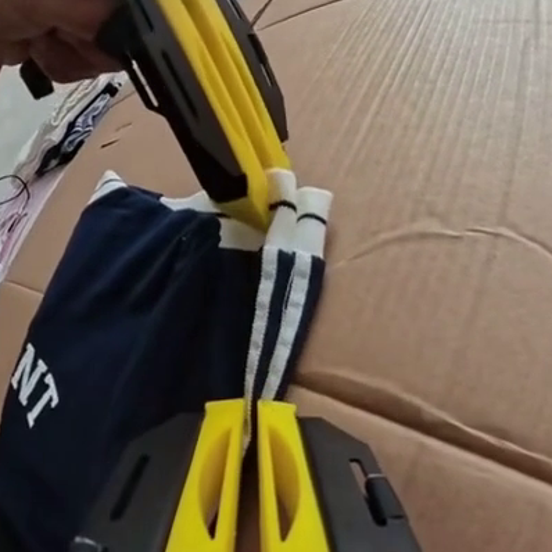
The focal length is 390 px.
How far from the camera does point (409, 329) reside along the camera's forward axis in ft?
1.628

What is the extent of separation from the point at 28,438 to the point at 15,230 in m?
2.886

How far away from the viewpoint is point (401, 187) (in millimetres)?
641

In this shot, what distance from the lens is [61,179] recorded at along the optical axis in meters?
2.503

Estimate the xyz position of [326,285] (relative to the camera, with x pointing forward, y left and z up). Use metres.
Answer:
(0.618, -0.079, -0.012)

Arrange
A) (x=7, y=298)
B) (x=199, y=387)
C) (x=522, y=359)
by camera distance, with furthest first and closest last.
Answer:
(x=7, y=298), (x=199, y=387), (x=522, y=359)

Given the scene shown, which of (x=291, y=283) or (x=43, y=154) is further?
(x=43, y=154)

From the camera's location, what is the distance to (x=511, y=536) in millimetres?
295

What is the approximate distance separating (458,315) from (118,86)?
3.419m

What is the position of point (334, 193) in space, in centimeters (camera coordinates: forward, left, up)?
(72.4, -10.6, 15.3)

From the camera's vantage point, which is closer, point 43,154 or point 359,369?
point 359,369

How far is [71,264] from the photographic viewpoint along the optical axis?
2.926 ft

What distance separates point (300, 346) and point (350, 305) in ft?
0.310

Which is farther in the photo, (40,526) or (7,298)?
(7,298)

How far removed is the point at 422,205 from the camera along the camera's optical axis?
0.596 meters

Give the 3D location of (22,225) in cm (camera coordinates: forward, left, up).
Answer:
(288.6, 203.8, 56.2)

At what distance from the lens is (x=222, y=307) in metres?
0.623

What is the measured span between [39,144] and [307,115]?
2957mm

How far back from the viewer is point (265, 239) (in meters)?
0.598

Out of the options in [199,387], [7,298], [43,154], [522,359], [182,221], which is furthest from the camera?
[43,154]

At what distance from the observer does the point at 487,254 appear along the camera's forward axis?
491mm

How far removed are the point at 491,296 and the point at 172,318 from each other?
46.1 centimetres

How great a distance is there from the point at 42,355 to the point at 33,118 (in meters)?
4.418
